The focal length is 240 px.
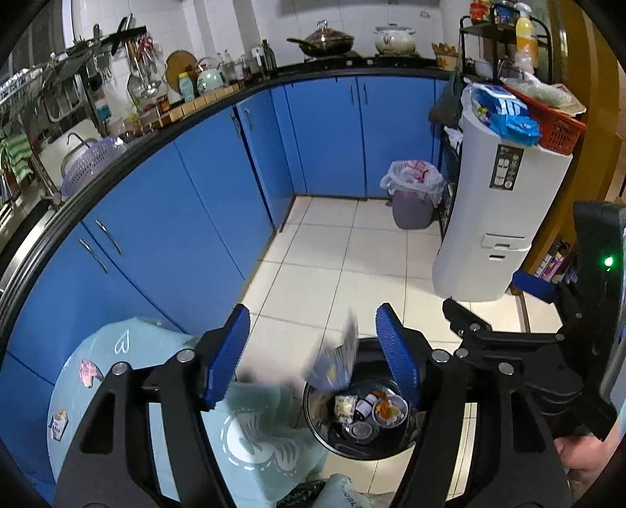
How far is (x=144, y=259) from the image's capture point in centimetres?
55.8

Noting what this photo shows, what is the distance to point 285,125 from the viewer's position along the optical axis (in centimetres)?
120.3

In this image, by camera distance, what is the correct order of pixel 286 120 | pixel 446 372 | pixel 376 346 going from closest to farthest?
pixel 446 372, pixel 376 346, pixel 286 120

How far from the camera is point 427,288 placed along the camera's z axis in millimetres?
957

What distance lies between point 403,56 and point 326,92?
515mm

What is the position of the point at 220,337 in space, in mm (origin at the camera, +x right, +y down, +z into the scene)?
(-37, 35, 89)

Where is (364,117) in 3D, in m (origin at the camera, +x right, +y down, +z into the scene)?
(0.264, -0.673, 1.054)

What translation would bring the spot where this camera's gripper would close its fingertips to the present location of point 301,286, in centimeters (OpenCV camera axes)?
(-4.5, 12.1, 95.3)

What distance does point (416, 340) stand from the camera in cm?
9.1

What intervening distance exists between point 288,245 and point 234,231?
0.367 meters

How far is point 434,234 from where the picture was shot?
1170 millimetres

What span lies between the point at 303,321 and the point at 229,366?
0.904m

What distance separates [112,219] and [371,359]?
27.25 inches

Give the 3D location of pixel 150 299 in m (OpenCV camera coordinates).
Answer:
(-0.469, 0.140, 0.579)

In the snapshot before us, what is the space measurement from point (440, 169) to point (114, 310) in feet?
4.915

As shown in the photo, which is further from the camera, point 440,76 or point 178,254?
point 440,76

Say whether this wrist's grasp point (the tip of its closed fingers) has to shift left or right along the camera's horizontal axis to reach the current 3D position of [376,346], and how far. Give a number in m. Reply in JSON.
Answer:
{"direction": "right", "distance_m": 0.119}

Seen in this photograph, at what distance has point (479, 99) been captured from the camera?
440 mm

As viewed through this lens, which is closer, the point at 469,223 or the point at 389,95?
the point at 469,223

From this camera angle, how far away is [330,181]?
141.3cm

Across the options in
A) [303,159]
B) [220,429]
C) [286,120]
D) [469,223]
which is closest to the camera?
[220,429]

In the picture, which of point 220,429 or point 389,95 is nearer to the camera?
point 220,429

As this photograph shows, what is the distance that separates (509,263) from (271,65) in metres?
1.780

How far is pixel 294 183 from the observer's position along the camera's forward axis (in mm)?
1496

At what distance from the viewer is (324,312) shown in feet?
3.184

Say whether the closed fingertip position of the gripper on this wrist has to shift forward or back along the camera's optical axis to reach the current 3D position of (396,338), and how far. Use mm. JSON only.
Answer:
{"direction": "back", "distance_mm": 34}

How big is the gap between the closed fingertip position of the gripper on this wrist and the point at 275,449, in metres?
0.235
